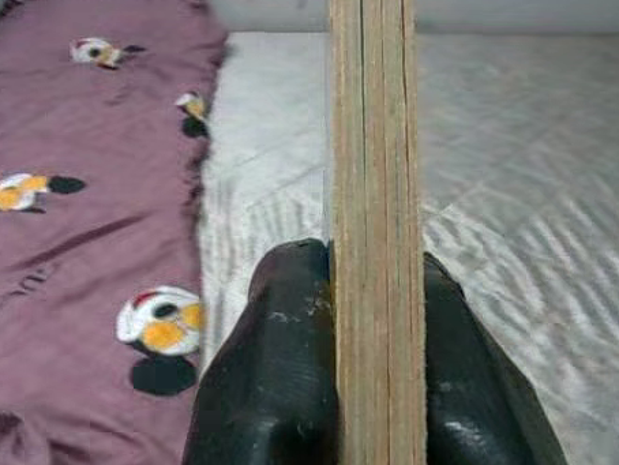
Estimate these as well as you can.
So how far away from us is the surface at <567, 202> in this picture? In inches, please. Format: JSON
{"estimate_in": 30}
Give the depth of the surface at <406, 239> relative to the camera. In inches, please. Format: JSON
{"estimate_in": 3}
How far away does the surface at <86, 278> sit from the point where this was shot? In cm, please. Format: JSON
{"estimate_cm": 58}
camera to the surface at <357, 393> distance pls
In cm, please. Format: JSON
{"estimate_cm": 6}
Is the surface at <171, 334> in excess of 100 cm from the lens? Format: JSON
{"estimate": false}
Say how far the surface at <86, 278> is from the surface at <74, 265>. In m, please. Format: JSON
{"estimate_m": 0.03}
